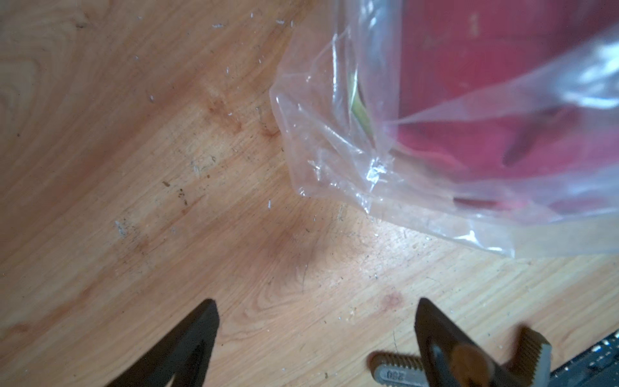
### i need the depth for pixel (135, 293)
The depth is 15.4 centimeters.

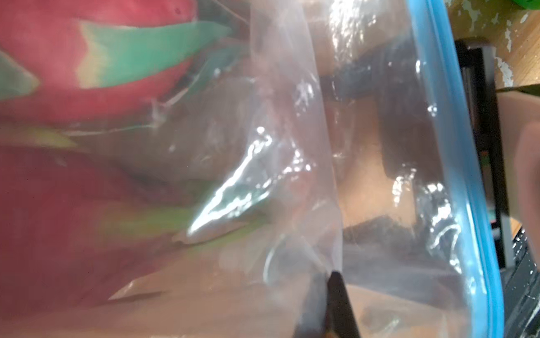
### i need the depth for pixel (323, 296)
The depth is 8.4 centimeters.

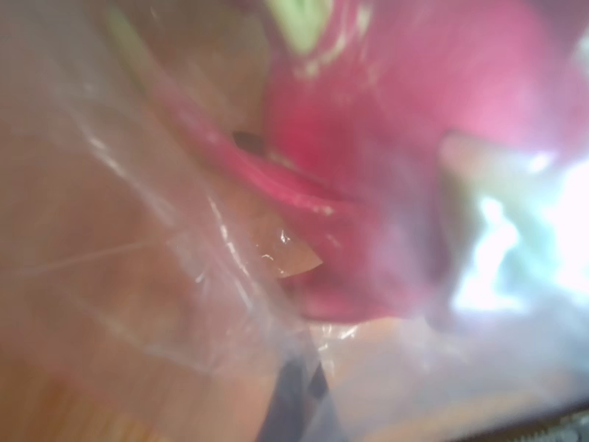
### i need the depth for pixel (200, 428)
The depth is 16.0 centimeters.

